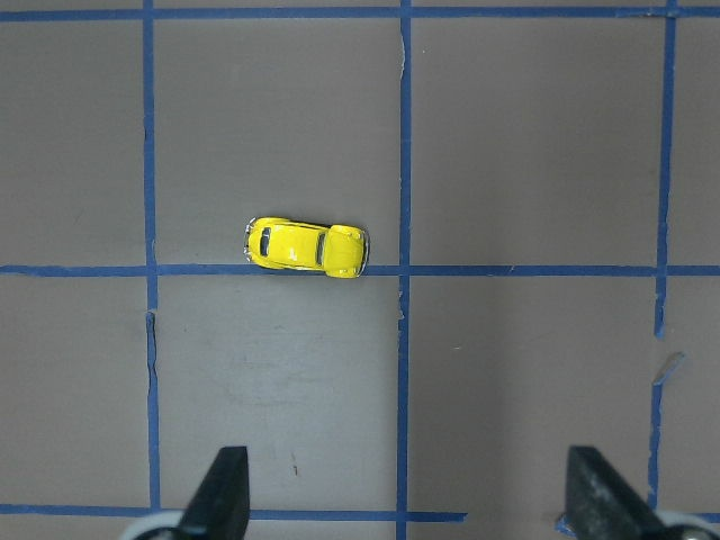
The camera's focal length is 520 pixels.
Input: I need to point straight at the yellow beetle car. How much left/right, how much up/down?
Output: You'd go 8.9 cm left and 4.9 cm up.
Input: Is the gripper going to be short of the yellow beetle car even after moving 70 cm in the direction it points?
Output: no
